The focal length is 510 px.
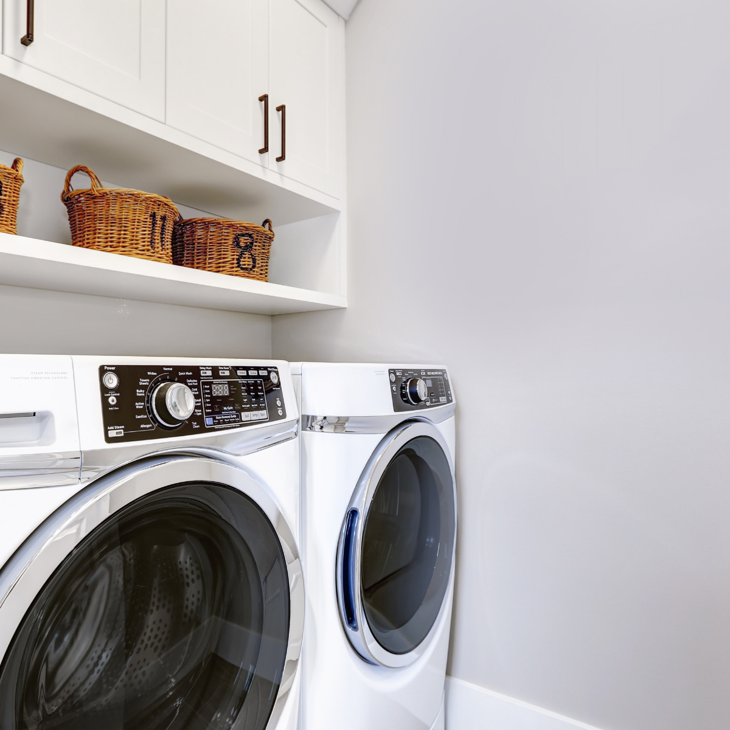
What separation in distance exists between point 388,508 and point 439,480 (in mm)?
254

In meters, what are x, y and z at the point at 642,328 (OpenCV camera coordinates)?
(0.69, -0.09, 1.27)

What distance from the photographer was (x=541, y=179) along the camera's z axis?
1.42 meters

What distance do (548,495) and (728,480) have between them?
0.41m

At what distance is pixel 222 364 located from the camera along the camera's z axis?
2.77 ft

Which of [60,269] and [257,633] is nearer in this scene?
[257,633]

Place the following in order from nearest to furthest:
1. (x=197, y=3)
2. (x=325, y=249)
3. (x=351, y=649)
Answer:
(x=351, y=649) → (x=197, y=3) → (x=325, y=249)

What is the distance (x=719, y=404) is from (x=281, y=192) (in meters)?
1.29

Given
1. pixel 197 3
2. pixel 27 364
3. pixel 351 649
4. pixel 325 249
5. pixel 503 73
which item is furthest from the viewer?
pixel 325 249

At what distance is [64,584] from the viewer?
0.61 metres

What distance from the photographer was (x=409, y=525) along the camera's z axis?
50.5 inches

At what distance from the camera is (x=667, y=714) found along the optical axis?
4.03ft

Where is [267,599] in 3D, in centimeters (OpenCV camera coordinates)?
(-17, 41, 88)

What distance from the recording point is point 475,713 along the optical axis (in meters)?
1.50

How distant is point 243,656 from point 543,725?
39.3 inches

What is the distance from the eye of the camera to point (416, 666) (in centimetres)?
127

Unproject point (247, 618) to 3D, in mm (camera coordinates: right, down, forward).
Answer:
(-199, 427, 861)

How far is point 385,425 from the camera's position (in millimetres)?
1137

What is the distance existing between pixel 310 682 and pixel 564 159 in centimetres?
140

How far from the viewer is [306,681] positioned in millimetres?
1003

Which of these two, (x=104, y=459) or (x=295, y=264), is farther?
(x=295, y=264)

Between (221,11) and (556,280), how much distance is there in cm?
112

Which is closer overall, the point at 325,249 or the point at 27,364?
the point at 27,364
